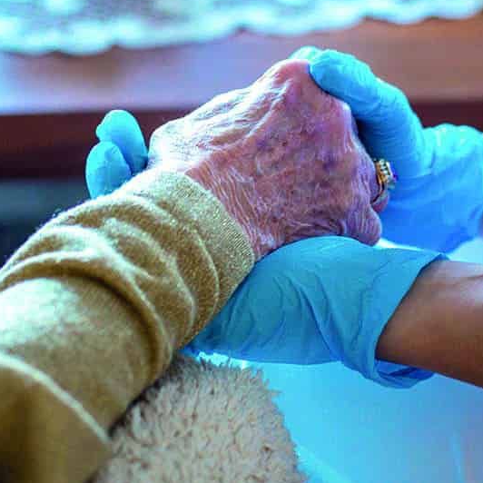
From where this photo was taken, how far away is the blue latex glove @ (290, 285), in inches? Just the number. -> 35.1
